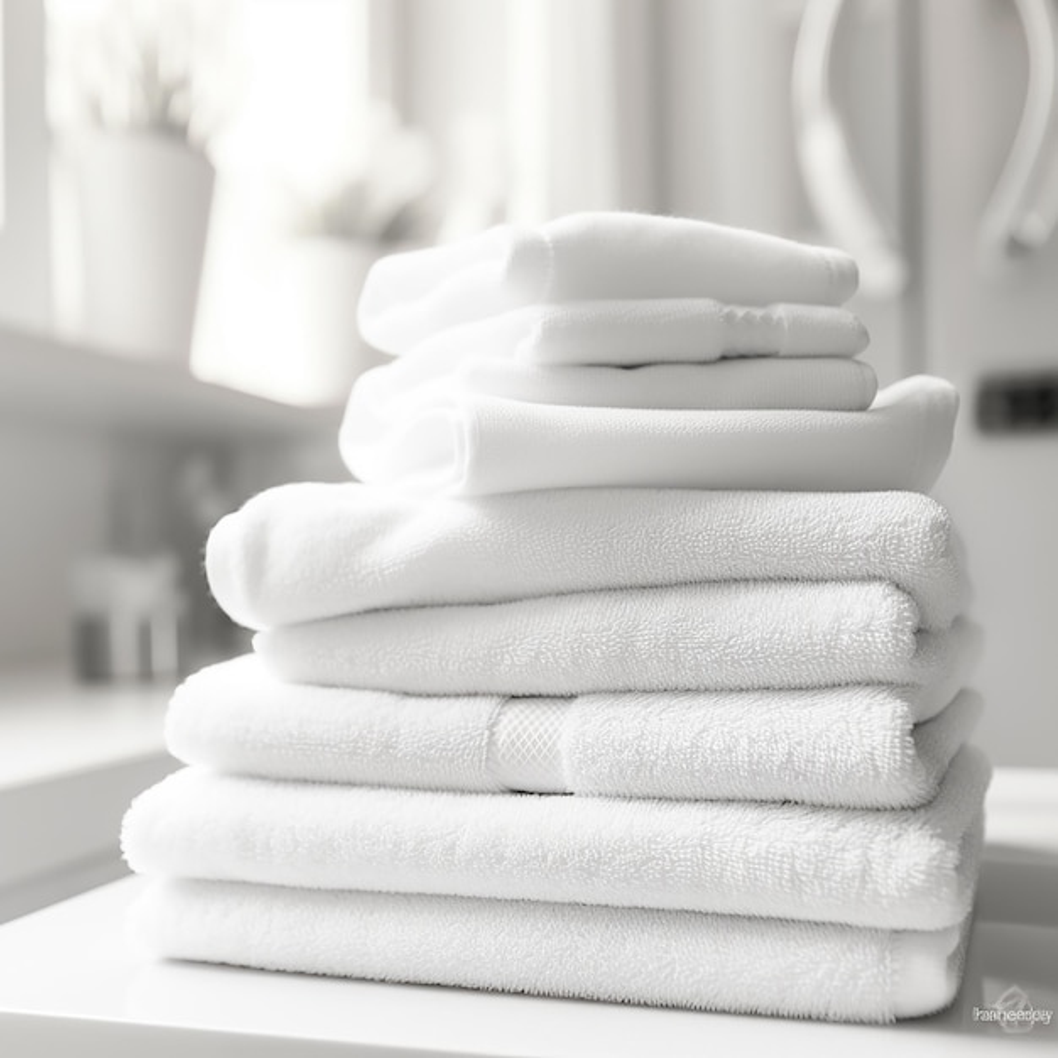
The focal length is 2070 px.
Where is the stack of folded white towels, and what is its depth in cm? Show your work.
Location: (597, 648)
Endpoints: (198, 959), (921, 377)
Size in the image = √((921 - 198)² + (959 - 377)²) = 928 px
Actual size ≈ 34.0 cm
Depth = focal length × actual size / size in the image = 2070 × 34.0 / 928 = 75.8 cm
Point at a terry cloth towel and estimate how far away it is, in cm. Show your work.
Location: (575, 849)
Endpoints: (122, 828), (974, 862)
Size in the image = √((974 - 122)² + (862 - 828)²) = 853 px
Actual size ≈ 30.2 cm
Depth = focal length × actual size / size in the image = 2070 × 30.2 / 853 = 73.3 cm
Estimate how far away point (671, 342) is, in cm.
79.3
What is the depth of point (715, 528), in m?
0.749
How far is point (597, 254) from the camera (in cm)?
78.8
